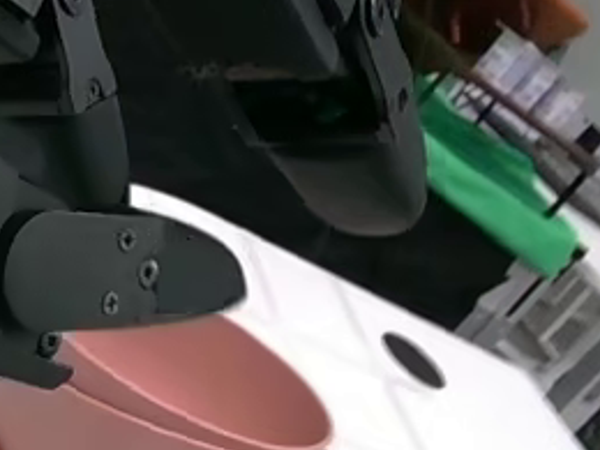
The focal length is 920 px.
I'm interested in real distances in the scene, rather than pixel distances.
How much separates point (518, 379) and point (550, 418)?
4.7cm

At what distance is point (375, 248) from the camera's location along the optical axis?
3.556 ft

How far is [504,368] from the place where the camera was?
0.834 m

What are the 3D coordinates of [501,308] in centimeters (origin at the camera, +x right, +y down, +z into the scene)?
(26.3, 10.6, 122.3)

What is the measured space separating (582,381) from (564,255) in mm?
433

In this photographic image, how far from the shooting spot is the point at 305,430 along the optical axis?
12.71 inches

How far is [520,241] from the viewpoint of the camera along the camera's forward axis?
1.144 meters

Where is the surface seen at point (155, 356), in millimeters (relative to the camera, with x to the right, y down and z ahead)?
(-52, 46, 332)

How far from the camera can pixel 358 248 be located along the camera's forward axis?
107.4cm

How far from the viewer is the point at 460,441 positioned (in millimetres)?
644

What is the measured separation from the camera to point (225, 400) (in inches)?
13.42

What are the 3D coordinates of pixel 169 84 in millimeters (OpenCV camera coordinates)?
(-124, -135, 860)

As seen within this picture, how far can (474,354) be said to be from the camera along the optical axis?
2.670 feet

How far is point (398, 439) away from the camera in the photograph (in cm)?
58.5
